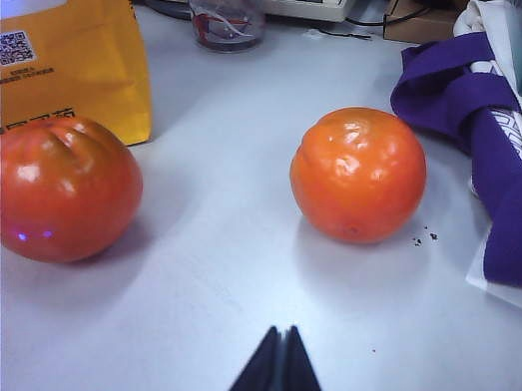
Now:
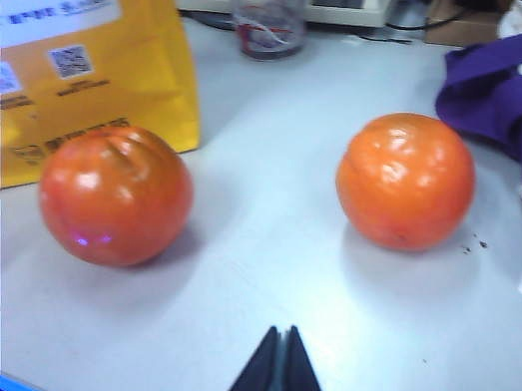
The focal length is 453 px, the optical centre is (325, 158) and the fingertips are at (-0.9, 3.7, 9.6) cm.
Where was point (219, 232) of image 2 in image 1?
[170, 227]
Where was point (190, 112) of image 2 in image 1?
[141, 103]
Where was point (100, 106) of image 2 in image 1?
[44, 95]
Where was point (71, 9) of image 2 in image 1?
out of view
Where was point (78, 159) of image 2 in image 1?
[17, 151]
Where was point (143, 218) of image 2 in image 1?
[86, 213]
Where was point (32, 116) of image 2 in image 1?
out of view
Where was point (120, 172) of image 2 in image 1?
[62, 164]
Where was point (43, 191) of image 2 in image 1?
out of view
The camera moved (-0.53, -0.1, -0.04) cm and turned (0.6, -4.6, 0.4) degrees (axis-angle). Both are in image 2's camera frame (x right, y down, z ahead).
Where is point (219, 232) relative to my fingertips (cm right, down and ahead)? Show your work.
Match in image 1: (170, 227)
Lens distortion: small
Corrected for the turn = (170, 227) rotated by (-0.6, 4.6, -0.4) degrees = (210, 231)
Disparity in x = 210 - 219 = -9 px, too small to triangulate
Depth: about 28.6 cm
Right of the camera = (x - centre x) * depth / focal length = (219 - 325) * 28.6 / 453 = -6.7 cm
Down from the camera = (y - centre y) * depth / focal length = (232 - 158) * 28.6 / 453 = 4.7 cm
Offset = (right, down, depth) - fingertips = (-6.7, 4.7, 28.6) - (-0.9, 3.7, 9.6) = (-5.8, 1.0, 19.0) cm
Between the fingers? no
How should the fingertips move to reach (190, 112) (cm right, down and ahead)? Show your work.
Match in image 1: (141, 103)
Lens distortion: small
Corrected for the turn = (141, 103) rotated by (-0.6, 4.6, -0.4) degrees = (182, 110)
Disparity in x = 182 - 190 = -8 px, too small to triangulate
Depth: about 33.7 cm
Right of the camera = (x - centre x) * depth / focal length = (190 - 325) * 33.7 / 453 = -10.0 cm
Down from the camera = (y - centre y) * depth / focal length = (112 - 158) * 33.7 / 453 = -3.4 cm
Offset = (right, down, depth) - fingertips = (-10.0, -3.4, 33.7) - (-0.9, 3.7, 9.6) = (-9.1, -7.1, 24.1) cm
Between the fingers? no
